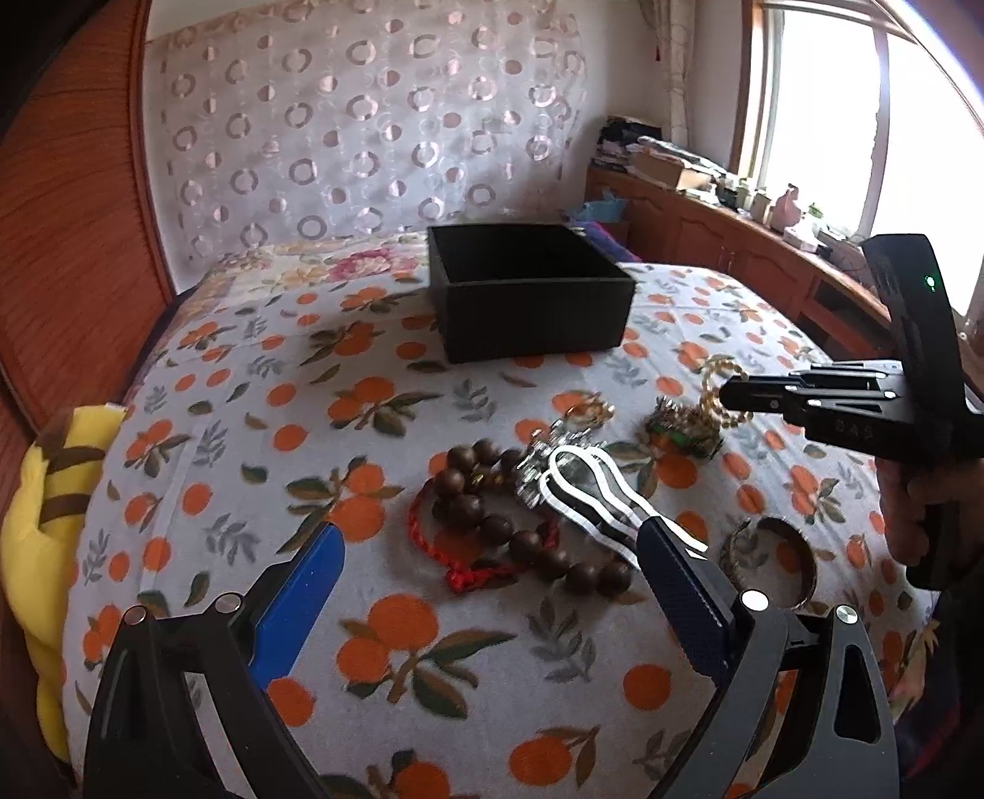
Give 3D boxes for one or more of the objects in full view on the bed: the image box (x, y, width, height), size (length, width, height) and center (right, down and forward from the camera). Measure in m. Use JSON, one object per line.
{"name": "brown wooden bead bracelet", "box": [408, 439, 225, 160], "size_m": [0.093, 0.060, 0.015], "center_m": [0.006, 0.058, 0.147]}

